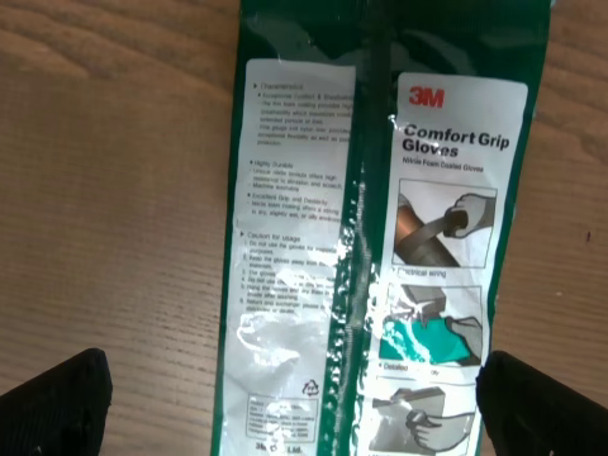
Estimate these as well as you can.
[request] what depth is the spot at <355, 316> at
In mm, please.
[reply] 194
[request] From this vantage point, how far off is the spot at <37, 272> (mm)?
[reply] 204
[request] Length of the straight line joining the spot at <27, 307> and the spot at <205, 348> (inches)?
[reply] 3.7
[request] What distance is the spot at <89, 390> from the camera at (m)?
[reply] 0.087
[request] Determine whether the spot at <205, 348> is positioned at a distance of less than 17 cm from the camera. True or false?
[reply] False.
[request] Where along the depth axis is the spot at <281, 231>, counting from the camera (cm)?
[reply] 19.0
